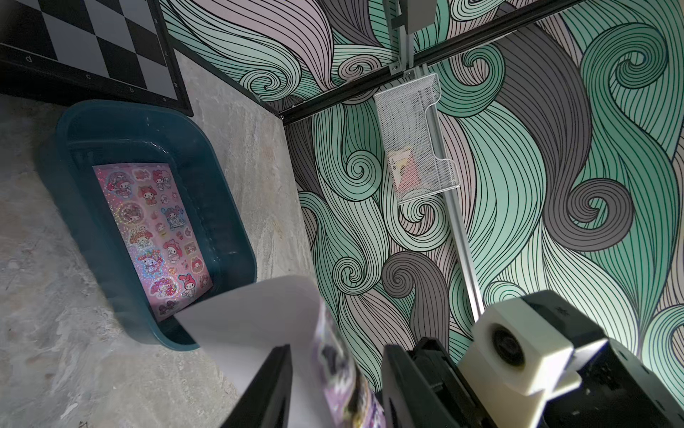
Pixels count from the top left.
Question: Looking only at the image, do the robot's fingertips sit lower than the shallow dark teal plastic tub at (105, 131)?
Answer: yes

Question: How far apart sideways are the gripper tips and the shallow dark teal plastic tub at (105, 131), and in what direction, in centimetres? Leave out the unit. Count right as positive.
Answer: -25.2

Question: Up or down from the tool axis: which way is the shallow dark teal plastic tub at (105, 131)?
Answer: up

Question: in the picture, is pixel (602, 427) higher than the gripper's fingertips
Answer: no

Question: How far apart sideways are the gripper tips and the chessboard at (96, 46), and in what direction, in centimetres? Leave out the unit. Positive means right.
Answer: -25.1

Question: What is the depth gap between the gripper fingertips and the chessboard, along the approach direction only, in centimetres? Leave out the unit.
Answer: 23.6

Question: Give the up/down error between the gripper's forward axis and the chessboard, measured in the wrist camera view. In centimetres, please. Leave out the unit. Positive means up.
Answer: 12.5

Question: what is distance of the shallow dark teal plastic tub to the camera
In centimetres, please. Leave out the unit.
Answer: 26.1

